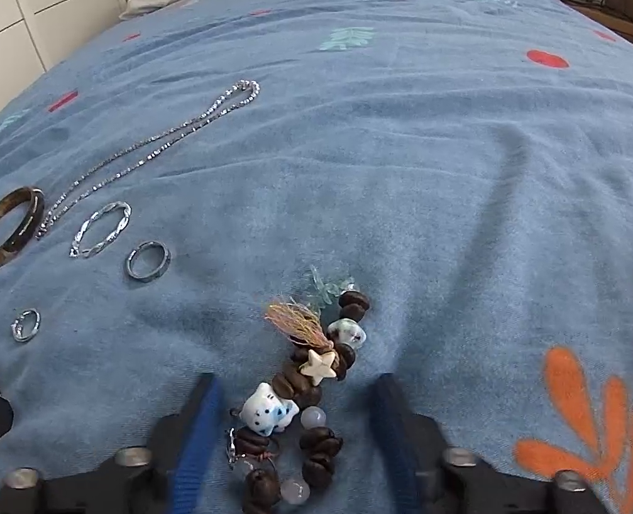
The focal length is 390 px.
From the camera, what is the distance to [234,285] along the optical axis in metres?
0.141

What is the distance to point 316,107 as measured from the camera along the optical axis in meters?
0.227

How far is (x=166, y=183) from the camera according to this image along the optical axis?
7.75 inches

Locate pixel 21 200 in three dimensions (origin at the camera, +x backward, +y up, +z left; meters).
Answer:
(-0.229, 0.047, 0.221)

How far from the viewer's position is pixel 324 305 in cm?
12.9

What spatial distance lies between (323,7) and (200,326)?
1.682 ft

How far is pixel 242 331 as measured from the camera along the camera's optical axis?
0.127 meters

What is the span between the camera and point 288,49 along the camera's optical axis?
0.339 m

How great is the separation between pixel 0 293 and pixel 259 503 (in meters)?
0.194

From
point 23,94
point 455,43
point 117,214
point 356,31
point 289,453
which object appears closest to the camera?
point 289,453

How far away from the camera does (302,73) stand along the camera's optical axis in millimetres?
280

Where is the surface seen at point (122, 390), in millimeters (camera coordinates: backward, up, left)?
(-117, -46, 67)

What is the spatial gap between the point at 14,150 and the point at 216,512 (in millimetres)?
406

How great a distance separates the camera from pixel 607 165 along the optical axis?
167 mm

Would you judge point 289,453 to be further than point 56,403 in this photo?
No

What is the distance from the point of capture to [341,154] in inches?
7.42

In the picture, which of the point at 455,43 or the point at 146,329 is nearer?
the point at 146,329

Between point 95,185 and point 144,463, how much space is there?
202mm

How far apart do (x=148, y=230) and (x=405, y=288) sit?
121 millimetres

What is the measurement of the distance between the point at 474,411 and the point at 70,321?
0.526 ft

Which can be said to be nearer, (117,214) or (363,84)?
(117,214)

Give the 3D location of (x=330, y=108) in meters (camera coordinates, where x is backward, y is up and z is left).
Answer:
(-0.225, 0.091, -0.009)

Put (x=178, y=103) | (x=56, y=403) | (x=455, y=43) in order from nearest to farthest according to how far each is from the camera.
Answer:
(x=56, y=403) → (x=178, y=103) → (x=455, y=43)
